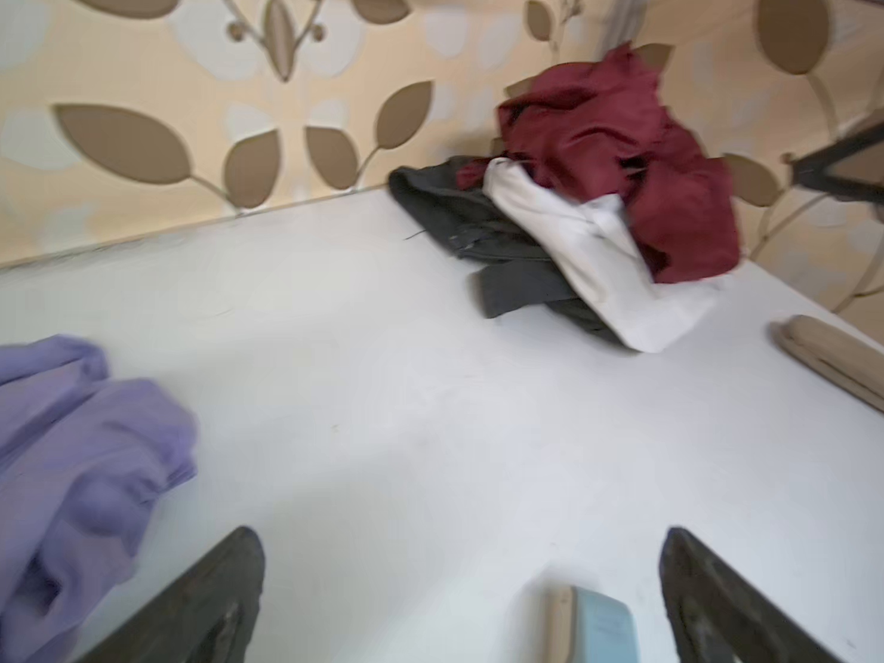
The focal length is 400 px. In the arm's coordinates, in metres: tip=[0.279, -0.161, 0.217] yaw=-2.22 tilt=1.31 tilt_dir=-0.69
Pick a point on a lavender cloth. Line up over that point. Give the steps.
Lavender cloth: at (40, 454)
Where the gripper would land: below the picture
Error right in the picture ≈ -0.208 m
Error up in the picture ≈ 0.082 m
Picture right, in the arm's axes = (cos(yaw), sin(yaw)) = (cos(-2.22), sin(-2.22)) = (-0.605, -0.797)
Picture up, in the arm's axes = (-sin(yaw), cos(yaw)) = (0.797, -0.605)
Move = error right · picture right + error up · picture up = -0.208 · (-0.605, -0.797) + 0.082 · (0.797, -0.605) = (0.191, 0.116) m
Target = tip + move = (0.279, -0.161) + (0.191, 0.116) = (0.470, -0.045) m
Length of the move = √(0.191² + 0.116²) = 0.223 m
Lined up to begin with (within 0.02 m)? 0.223 ≥ 0.02, so no
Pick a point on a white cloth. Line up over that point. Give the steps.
White cloth: at (649, 313)
Where the gripper would land: below the picture
Error right in the picture ≈ 0.220 m
Error up in the picture ≈ 0.272 m
Picture right, in the arm's axes = (cos(yaw), sin(yaw)) = (cos(-2.22), sin(-2.22)) = (-0.605, -0.797)
Picture up, in the arm's axes = (-sin(yaw), cos(yaw)) = (0.797, -0.605)
Move = error right · picture right + error up · picture up = 0.220 · (-0.605, -0.797) + 0.272 · (0.797, -0.605) = (0.084, -0.340) m
Target = tip + move = (0.279, -0.161) + (0.084, -0.340) = (0.363, -0.501) m
Length of the move = √(0.084² + (-0.340)²) = 0.350 m
Lined up to begin with (within 0.02 m)? 0.350 ≥ 0.02, so no
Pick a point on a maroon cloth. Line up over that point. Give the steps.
Maroon cloth: at (593, 136)
Where the gripper would land: below the picture
Error right in the picture ≈ 0.152 m
Error up in the picture ≈ 0.408 m
Picture right, in the arm's axes = (cos(yaw), sin(yaw)) = (cos(-2.22), sin(-2.22)) = (-0.605, -0.797)
Picture up, in the arm's axes = (-sin(yaw), cos(yaw)) = (0.797, -0.605)
Move = error right · picture right + error up · picture up = 0.152 · (-0.605, -0.797) + 0.408 · (0.797, -0.605) = (0.233, -0.368) m
Target = tip + move = (0.279, -0.161) + (0.233, -0.368) = (0.512, -0.529) m
Length of the move = √(0.233² + (-0.368)²) = 0.436 m
Lined up to begin with (within 0.02 m)? 0.436 ≥ 0.02, so no
